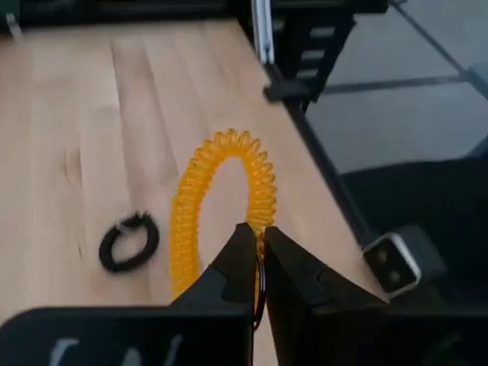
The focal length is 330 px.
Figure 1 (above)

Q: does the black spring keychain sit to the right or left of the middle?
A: Left
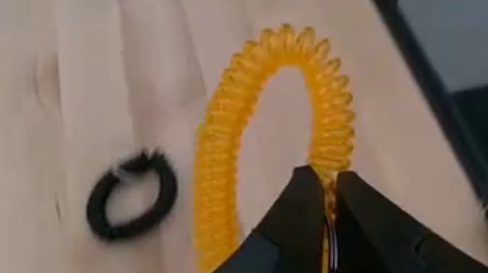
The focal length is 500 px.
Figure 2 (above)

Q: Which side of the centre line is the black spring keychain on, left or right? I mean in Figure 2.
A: Left
